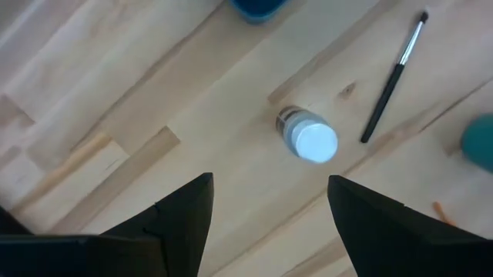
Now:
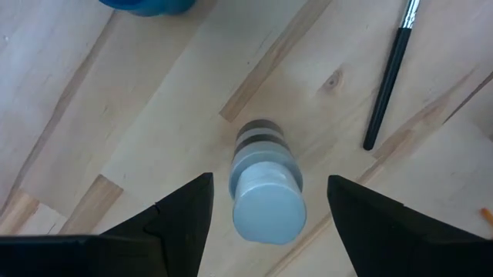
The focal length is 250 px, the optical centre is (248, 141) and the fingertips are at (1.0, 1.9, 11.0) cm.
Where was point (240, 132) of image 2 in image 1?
[280, 113]
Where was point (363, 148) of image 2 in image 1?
[361, 140]
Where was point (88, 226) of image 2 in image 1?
[144, 166]
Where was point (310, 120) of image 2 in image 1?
[328, 114]
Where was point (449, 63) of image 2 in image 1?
[426, 93]
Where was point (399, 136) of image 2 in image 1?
[385, 138]
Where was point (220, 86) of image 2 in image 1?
[272, 78]
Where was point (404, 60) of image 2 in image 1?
[397, 85]
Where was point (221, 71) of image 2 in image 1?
[276, 68]
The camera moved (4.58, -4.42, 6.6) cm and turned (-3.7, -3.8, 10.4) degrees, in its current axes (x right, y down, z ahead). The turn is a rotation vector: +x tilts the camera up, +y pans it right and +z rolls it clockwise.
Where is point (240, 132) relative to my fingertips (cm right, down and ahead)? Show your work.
Match in image 1: (280, 113)
Lens distortion: small
With the camera's turn undone = (280, 113) rotated by (3.7, 3.8, -10.4) degrees = (290, 89)
Parallax in x = 290 − 240 = 50 px
Pixels from centre = 290 − 248 = 42 px
Depth = (focal length × move right − pixels from centre × move ahead) / parallax = (250 × 4.58 − 42 × 6.6) / 50 = (1145 − 277.2) / 50 = 867.8 / 50 = 17.4 cm
Right of the camera = (x − centre x) × depth / focal length = (240 − 248) × 17.4 / 250 = -0.6 cm
Down from the camera = (y − centre y) × depth / focal length = (132 − 141) × 17.4 / 250 = -0.6 cm
From the fingertips = (right, down, depth) − fingertips = (-0.6, -0.6, 17.4) − (1.0, 1.9, 11.0) = (-1.6, -2.5, 6.4) cm
Between the fingers? no
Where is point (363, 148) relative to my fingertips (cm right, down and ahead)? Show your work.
Match in image 1: (361, 140)
Lens distortion: small
With the camera's turn undone = (361, 140) rotated by (3.7, 3.8, -10.4) degrees = (379, 101)
Parallax in y = 101 − 148 = -47 px
Pixels from centre = 101 − 141 = -40 px
Depth = (focal length × move down − pixels from centre × move ahead) / parallax = (250 × (-4.42) − (-40) × 6.6) / (-47) = (-1105 − (-264)) / (-47) = -841 / (-47) = 17.9 cm
Right of the camera = (x − centre x) × depth / focal length = (363 − 248) × 17.9 / 250 = 8.2 cm
Down from the camera = (y − centre y) × depth / focal length = (148 − 141) × 17.9 / 250 = 0.5 cm
From the fingertips = (right, down, depth) − fingertips = (8.2, 0.5, 17.9) − (1.0, 1.9, 11.0) = (7.2, -1.4, 6.9) cm
Between the fingers? no
